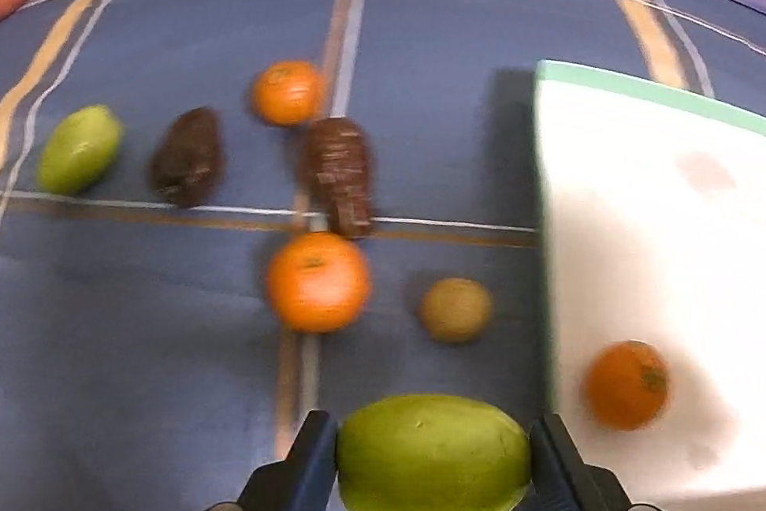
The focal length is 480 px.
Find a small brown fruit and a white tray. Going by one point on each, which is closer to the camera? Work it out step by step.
Small brown fruit: pixel (454, 310), depth ≈ 18.4 cm
White tray: pixel (720, 245), depth ≈ 23.1 cm
Depths: 18.4 < 23.1
Closer: small brown fruit
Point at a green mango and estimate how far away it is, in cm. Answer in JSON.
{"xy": [433, 466], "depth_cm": 10.4}
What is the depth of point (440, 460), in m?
0.105
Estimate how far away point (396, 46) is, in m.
0.256
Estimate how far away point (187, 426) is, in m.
0.174
